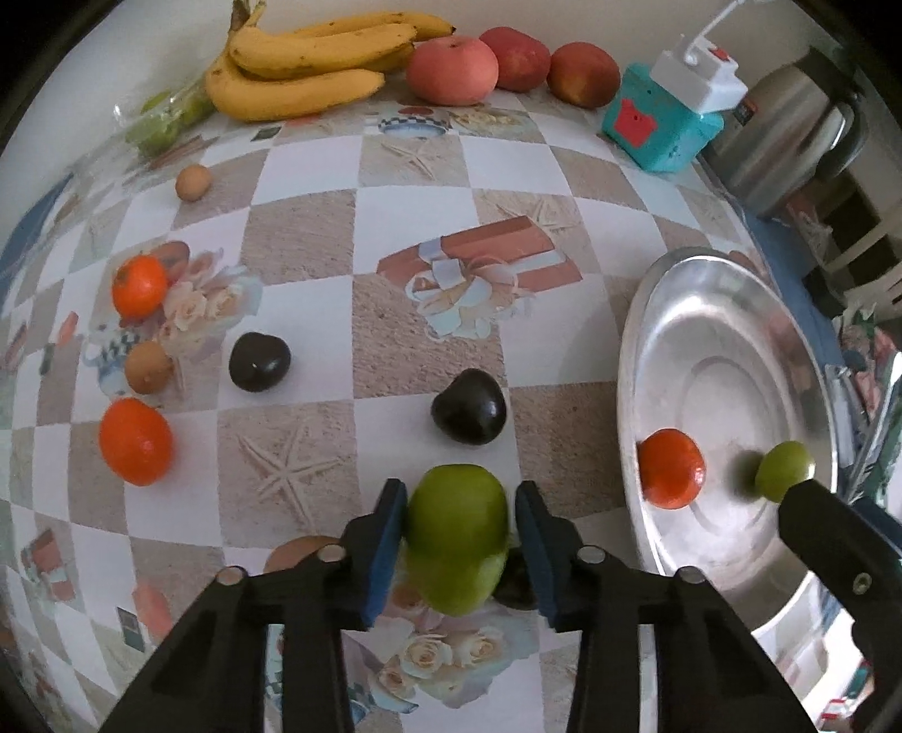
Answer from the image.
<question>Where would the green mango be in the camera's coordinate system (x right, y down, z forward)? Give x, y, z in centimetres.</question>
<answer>[0.0, 4.1, 10.3]</answer>
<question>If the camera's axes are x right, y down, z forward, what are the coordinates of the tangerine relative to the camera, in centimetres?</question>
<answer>[9.1, 3.1, 12.5]</answer>
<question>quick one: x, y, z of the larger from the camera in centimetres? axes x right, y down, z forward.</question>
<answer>[0.4, 0.4, 12.6]</answer>
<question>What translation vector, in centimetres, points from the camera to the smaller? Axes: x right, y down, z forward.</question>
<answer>[-7.9, -1.4, 12.2]</answer>
